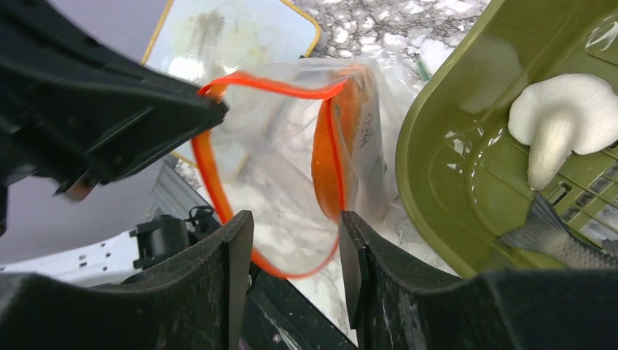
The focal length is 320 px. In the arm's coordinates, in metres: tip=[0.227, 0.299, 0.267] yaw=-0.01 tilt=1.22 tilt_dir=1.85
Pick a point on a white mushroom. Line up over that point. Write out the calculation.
White mushroom: at (562, 116)
Going straight down, the gripper lands at: (438, 236)
Offset right in the picture ≈ 0.118 m
Offset up in the picture ≈ 0.087 m
Picture right, in the arm's axes = (cos(yaw), sin(yaw)) = (cos(-0.01), sin(-0.01)) = (1.000, -0.010)
Picture up, in the arm's axes = (-sin(yaw), cos(yaw)) = (0.010, 1.000)
Move = offset right * picture right + offset up * picture up = 0.118 * (1.000, -0.010) + 0.087 * (0.010, 1.000) = (0.119, 0.086) m
New position = tip + move = (0.227, 0.299) + (0.119, 0.086) = (0.346, 0.385) m
Length of the move = sqrt(0.119^2 + 0.086^2) = 0.147 m
Lined up to begin with (within 0.02 m)? 0.147 >= 0.02, so no
